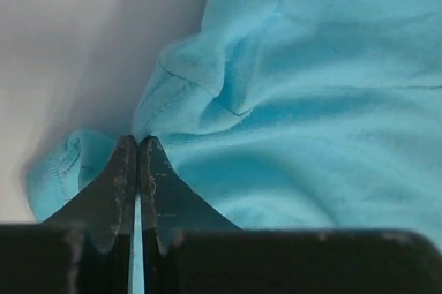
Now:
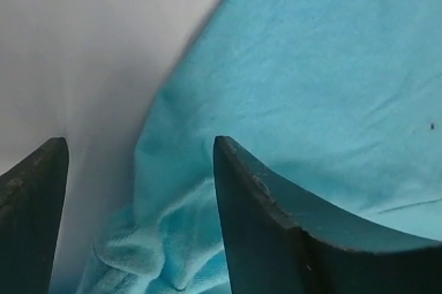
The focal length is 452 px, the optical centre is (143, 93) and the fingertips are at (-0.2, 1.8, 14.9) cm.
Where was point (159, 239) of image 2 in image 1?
[221, 56]
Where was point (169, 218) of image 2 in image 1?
[233, 44]
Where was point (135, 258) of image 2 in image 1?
[197, 69]
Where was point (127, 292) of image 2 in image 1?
[187, 99]
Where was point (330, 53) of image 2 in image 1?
out of view
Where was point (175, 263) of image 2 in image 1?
[235, 87]
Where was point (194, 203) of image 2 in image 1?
[258, 35]
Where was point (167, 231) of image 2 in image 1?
[231, 55]
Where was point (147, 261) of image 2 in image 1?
[208, 73]
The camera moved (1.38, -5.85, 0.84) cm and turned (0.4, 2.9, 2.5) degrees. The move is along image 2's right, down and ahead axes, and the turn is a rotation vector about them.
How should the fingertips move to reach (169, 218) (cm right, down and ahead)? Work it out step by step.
In image 1: (233, 44)
Lens distortion: small
With the camera's turn undone = (233, 44) rotated by (-0.4, -2.9, -2.5) degrees = (207, 44)
Shift in y = 44 − 218 = -174 px
Pixels from centre = 44 − 93 = -49 px
Depth = (focal length × move down − pixels from centre × move ahead) ÷ shift = (452 × (-5.85) − (-49) × 0.84) ÷ (-174) = (-2644.2 − (-41.16)) ÷ (-174) = -2603.04 ÷ (-174) = 15.0 cm
Right of the camera = (x − centre x) × depth ÷ focal length = (169 − 143) × 15.0 ÷ 452 = 0.9 cm
Down from the camera = (y − centre y) × depth ÷ focal length = (218 − 93) × 15.0 ÷ 452 = 4.1 cm
Offset = (right, down, depth) − fingertips = (0.9, 4.1, 15.0) − (-0.2, 1.8, 14.9) = (1.1, 2.3, 0.1) cm
Between the fingers? maybe
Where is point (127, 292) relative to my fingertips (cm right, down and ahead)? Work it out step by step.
In image 1: (187, 99)
Lens distortion: small
With the camera's turn undone = (187, 99) rotated by (-0.4, -2.9, -2.5) degrees = (164, 101)
Shift in y = 101 − 292 = -191 px
Pixels from centre = 101 − 93 = 8 px
Depth = (focal length × move down − pixels from centre × move ahead) ÷ shift = (452 × (-5.85) − 8 × 0.84) ÷ (-191) = (-2644.2 − 6.72) ÷ (-191) = -2650.92 ÷ (-191) = 13.9 cm
Right of the camera = (x − centre x) × depth ÷ focal length = (127 − 143) × 13.9 ÷ 452 = -0.5 cm
Down from the camera = (y − centre y) × depth ÷ focal length = (292 − 93) × 13.9 ÷ 452 = 6.1 cm
Offset = (right, down, depth) − fingertips = (-0.5, 6.1, 13.9) − (-0.2, 1.8, 14.9) = (-0.3, 4.3, -1.0) cm
Between the fingers? no
